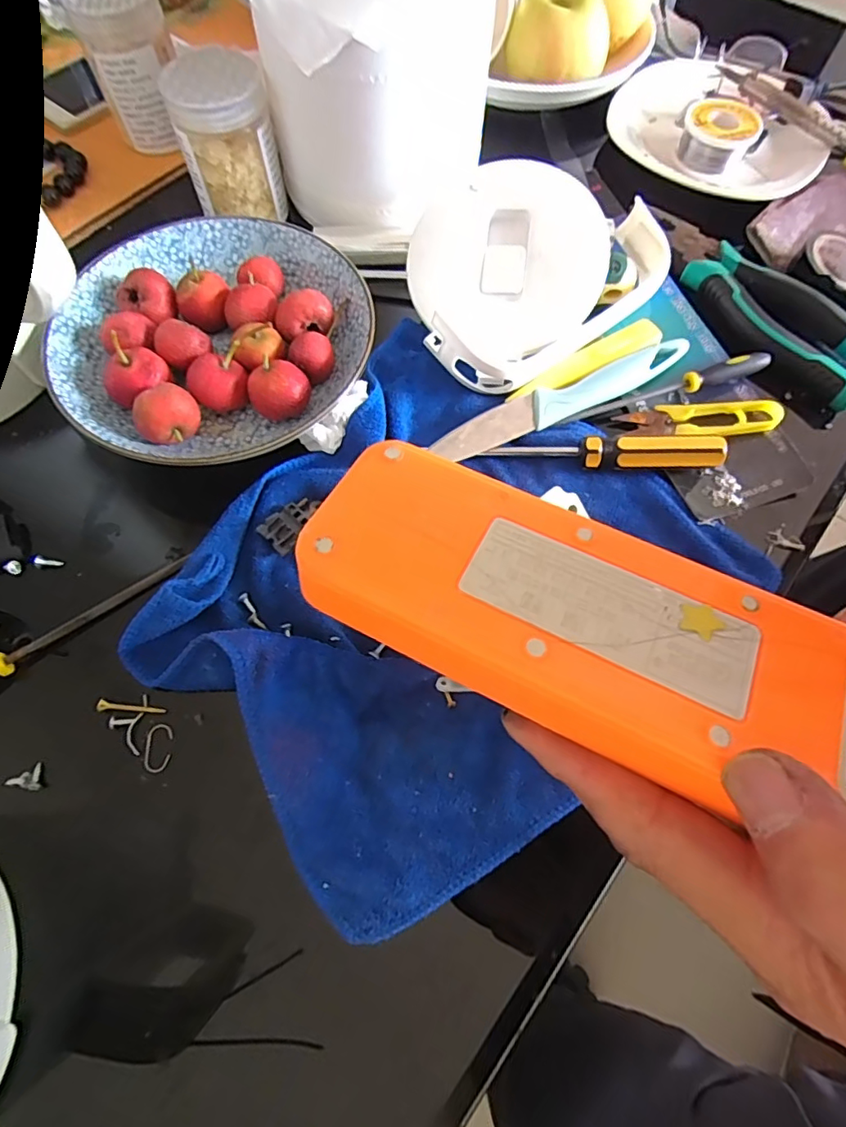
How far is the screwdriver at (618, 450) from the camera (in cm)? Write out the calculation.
Edges: (484, 453), (727, 452)
True size parallel to the image plane ≈ 13.6 cm
Size in pixels = √((727 - 484)² + (453 - 452)²) = 243 px
Focal length ≈ 530 px
Distance = focal length × true size / size in pixels = 530 × 13.6 / 243 = 29.7 cm
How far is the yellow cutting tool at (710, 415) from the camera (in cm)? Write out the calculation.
Edges: (616, 420), (783, 410)
True size parallel to the image plane ≈ 9.9 cm
Size in pixels = √((783 - 616)² + (420 - 410)²) = 167 px
Distance = focal length × true size / size in pixels = 530 × 9.9 / 167 = 31.4 cm
